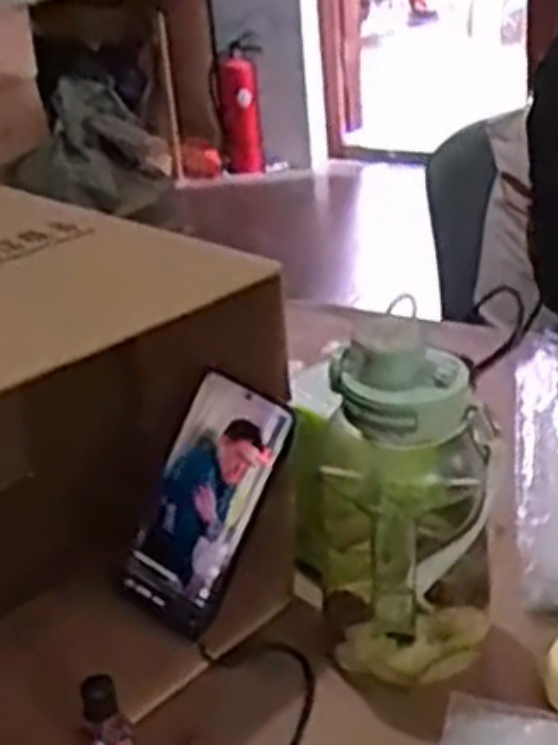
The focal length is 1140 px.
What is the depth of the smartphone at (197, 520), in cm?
71.4
